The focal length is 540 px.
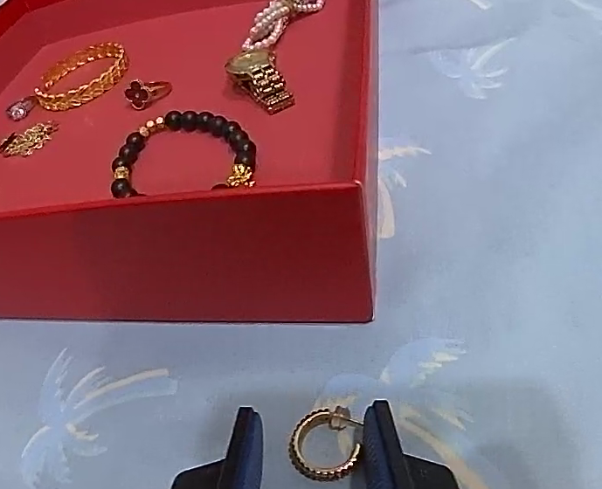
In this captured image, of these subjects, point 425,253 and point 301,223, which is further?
point 425,253

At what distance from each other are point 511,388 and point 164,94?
205 mm

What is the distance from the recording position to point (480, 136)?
19.1 centimetres

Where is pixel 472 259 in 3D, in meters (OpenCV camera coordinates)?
(0.050, 0.004, 0.154)

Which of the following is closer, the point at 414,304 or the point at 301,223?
the point at 301,223

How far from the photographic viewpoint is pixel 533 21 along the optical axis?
242mm

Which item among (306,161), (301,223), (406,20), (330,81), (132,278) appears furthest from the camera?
(406,20)

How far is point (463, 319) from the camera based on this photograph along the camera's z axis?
141mm

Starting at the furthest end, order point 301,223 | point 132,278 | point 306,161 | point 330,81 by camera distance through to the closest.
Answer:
point 330,81 → point 306,161 → point 132,278 → point 301,223

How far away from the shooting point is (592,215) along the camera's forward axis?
0.154m

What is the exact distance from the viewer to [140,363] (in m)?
0.148

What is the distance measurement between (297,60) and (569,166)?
13.8 centimetres

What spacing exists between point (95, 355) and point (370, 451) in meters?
0.090

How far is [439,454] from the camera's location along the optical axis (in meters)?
0.116

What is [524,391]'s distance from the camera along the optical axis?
12.3cm

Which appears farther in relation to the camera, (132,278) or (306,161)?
(306,161)

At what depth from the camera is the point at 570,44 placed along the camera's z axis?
0.224 m

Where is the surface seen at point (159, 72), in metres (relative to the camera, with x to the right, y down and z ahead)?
(-0.074, -0.091, 0.270)

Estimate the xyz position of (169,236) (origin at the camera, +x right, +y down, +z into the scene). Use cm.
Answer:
(-3.1, -0.2, 12.6)

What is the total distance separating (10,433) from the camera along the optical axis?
0.449 ft

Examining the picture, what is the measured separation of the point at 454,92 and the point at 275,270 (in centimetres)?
12.8

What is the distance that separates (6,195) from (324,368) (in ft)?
0.569

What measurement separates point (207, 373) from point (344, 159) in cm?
9.3
